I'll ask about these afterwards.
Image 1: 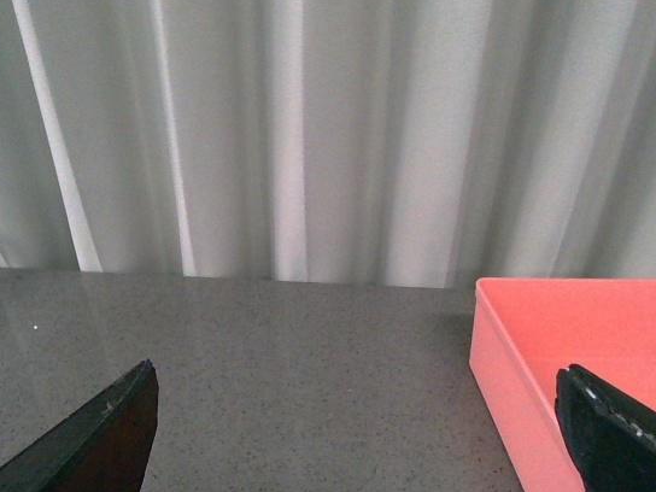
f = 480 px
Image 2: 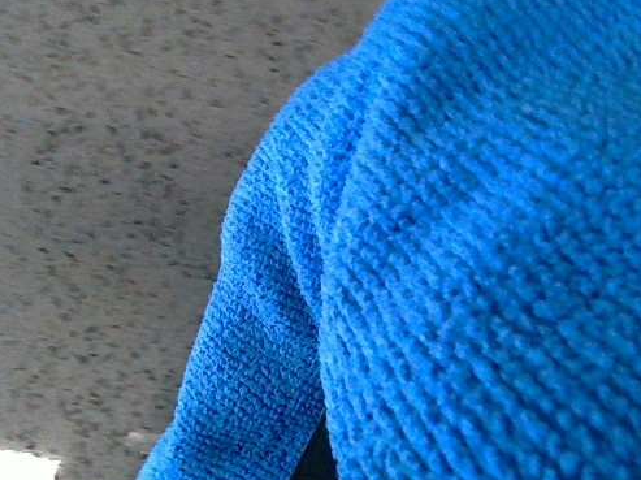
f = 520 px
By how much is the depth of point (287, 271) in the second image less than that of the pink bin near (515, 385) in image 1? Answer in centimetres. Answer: 31.1 cm.
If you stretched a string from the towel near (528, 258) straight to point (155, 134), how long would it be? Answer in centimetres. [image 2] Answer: 11.4 cm.
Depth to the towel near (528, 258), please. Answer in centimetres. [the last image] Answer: 6.0 cm.
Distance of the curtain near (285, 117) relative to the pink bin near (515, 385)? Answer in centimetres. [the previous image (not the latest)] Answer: 40.0 cm.
